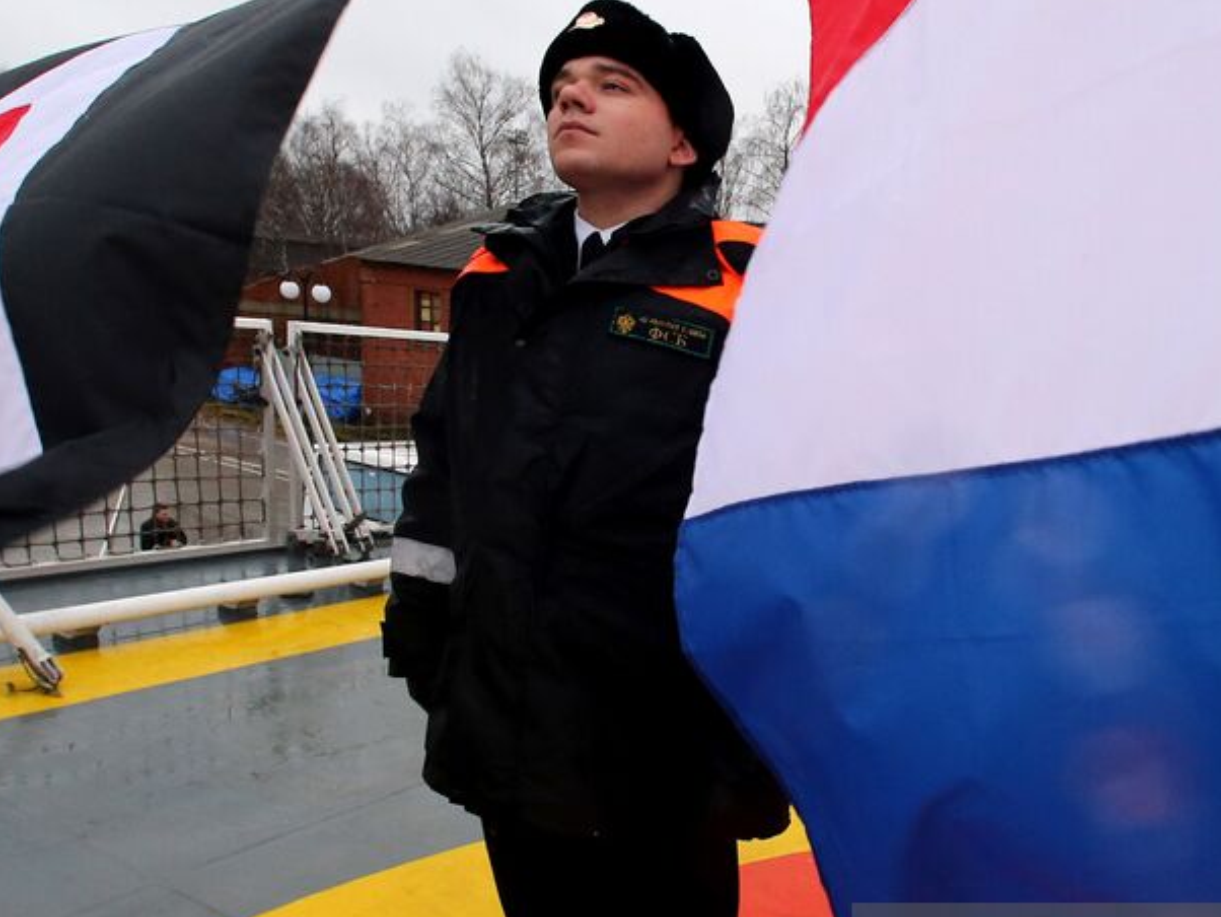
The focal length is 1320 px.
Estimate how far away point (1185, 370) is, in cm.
132.0
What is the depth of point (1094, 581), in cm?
129.4
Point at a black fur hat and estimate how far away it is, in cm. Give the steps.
Position in the image: (656, 67)
Opposite edges: (572, 19), (729, 124)
Size in pixels = √((729 − 572)² + (124 − 19)²) = 189 px
Real size ≈ 26.8 cm
Depth = focal length × real size ÷ size in pixels = 1320 × 26.8 ÷ 189 = 187.2 cm
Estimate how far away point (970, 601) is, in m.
1.335
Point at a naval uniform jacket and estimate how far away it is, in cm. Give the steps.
Position in the image: (572, 530)
Opposite edges: (566, 195), (566, 830)
Size in pixels = 830 − 195 = 635 px
Real size ≈ 84.7 cm
Depth = focal length × real size ÷ size in pixels = 1320 × 84.7 ÷ 635 = 176.1 cm
